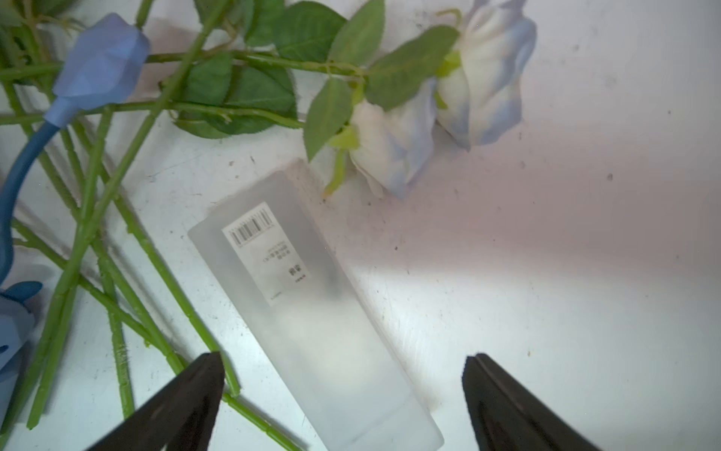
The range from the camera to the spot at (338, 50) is 15.7 cm.
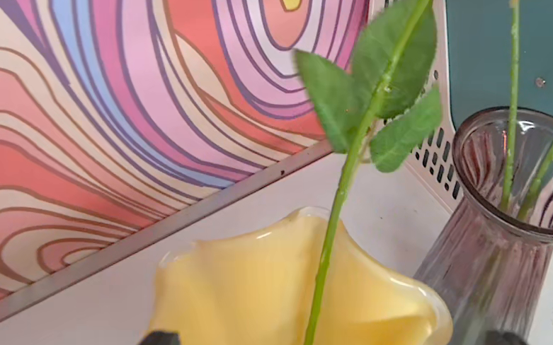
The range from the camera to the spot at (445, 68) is 44.2 cm.
